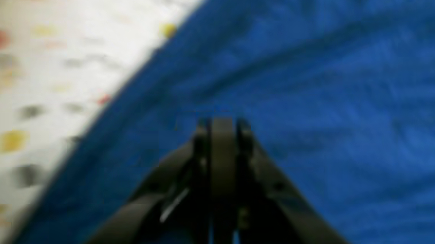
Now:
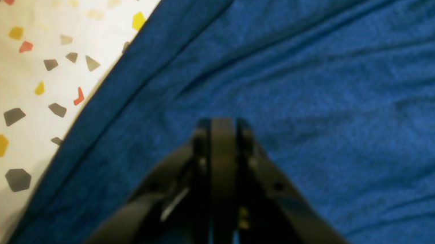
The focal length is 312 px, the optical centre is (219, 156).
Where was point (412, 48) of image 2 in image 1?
[415, 71]
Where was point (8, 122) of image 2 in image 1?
[24, 118]
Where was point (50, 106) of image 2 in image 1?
[66, 105]
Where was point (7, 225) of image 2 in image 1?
[15, 220]
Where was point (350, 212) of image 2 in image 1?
[349, 225]
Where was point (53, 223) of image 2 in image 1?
[62, 221]
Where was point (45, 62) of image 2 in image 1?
[65, 60]
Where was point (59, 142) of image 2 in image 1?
[73, 140]
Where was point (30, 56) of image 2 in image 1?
[50, 53]
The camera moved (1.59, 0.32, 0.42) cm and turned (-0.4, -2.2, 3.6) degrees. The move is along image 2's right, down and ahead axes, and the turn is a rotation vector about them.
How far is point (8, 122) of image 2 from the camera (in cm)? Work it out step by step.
Same point in image 1: (24, 118)
Lens distortion: small
Corrected for the turn = (24, 118) rotated by (0.4, 2.2, -3.6) degrees = (38, 128)
Shift in x = 38 - 8 = 30 px
Pixels from centre = 38 - 219 = -181 px
Depth = (focal length * move right - pixels from centre * move ahead) / shift = (312 * 1.59 - (-181) * 0.42) / 30 = (496.08 - (-76.02)) / 30 = 572.1 / 30 = 19.1 cm
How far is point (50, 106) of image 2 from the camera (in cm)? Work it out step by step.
Same point in image 1: (66, 105)
Lens distortion: small
Corrected for the turn = (66, 105) rotated by (0.4, 2.2, -3.6) degrees = (78, 113)
Shift in x = 78 - 50 = 28 px
Pixels from centre = 78 - 219 = -141 px
Depth = (focal length * move right - pixels from centre * move ahead) / shift = (312 * 1.59 - (-141) * 0.42) / 28 = (496.08 - (-59.22)) / 28 = 555.3 / 28 = 19.8 cm
